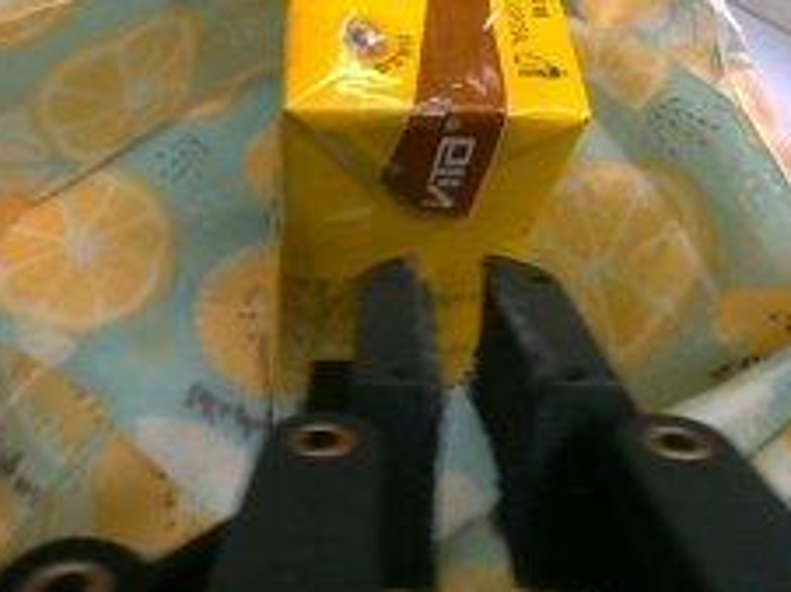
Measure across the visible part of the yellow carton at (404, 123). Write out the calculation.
True size: about 3.7 cm
Endpoints: (285, 119), (579, 129)
Size in pixels = sqrt((579 - 285)^2 + (129 - 119)^2) = 294 px
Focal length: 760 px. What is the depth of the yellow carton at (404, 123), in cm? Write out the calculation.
Depth = focal length * true size / size in pixels = 760 * 3.7 / 294 = 9.6 cm
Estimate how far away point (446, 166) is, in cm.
10.3
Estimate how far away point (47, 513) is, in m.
0.153
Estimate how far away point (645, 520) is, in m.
0.063
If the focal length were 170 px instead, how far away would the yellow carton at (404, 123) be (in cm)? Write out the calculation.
Depth = focal length * true size / size in pixels = 170 * 3.7 / 294 = 2.1 cm
